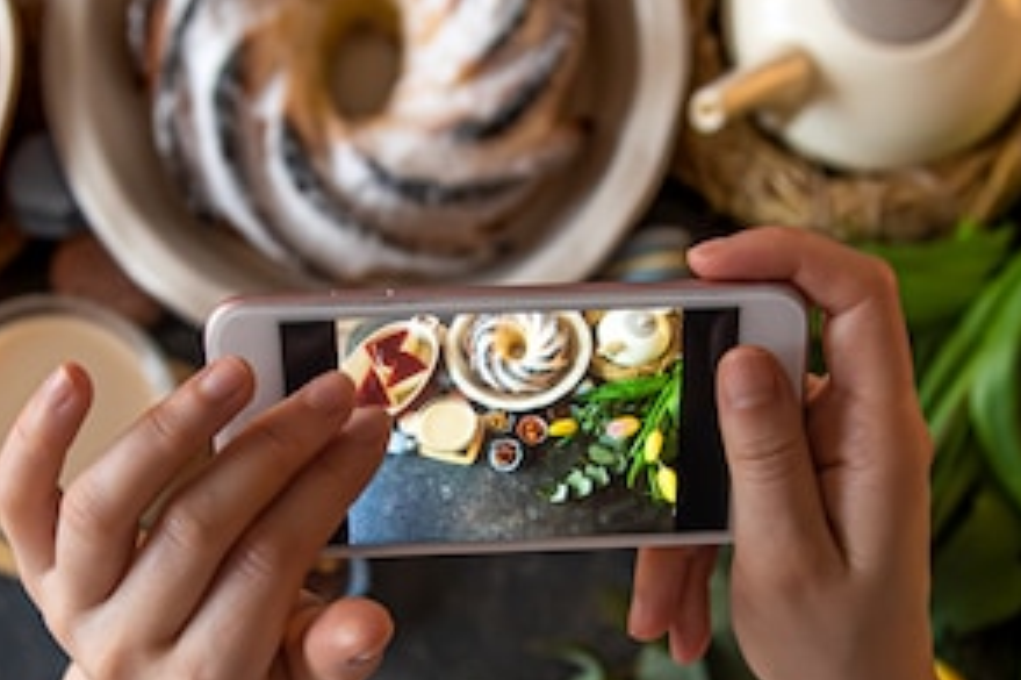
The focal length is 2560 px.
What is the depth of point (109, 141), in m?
0.765
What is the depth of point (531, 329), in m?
0.589
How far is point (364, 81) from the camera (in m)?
0.796
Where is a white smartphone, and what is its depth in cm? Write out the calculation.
Pixel: (524, 402)
Edges: (210, 353), (803, 367)
Apparent size = √((803 − 210)² + (367 − 353)²) = 593 px
Physical size ≈ 13.8 cm
Depth = focal length × physical size / apparent size = 2560 × 13.8 / 593 = 59.6 cm
